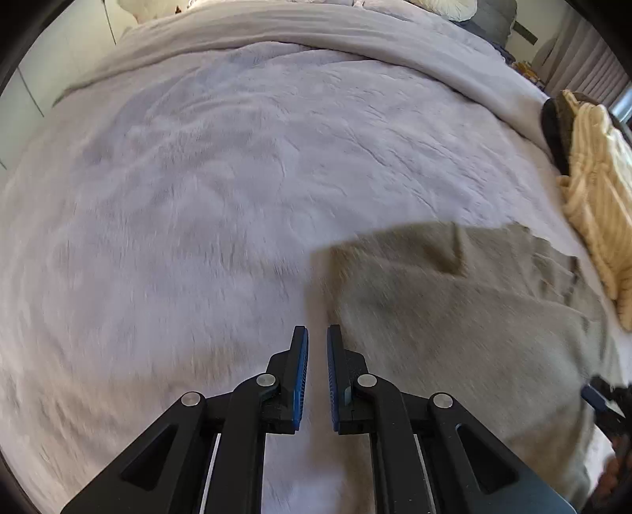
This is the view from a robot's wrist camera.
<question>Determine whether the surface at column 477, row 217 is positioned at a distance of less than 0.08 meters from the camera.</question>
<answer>no</answer>
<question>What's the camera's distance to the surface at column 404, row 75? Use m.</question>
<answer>Roughly 0.224 meters.</answer>
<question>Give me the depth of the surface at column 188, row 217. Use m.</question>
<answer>Maybe 0.140 meters.</answer>
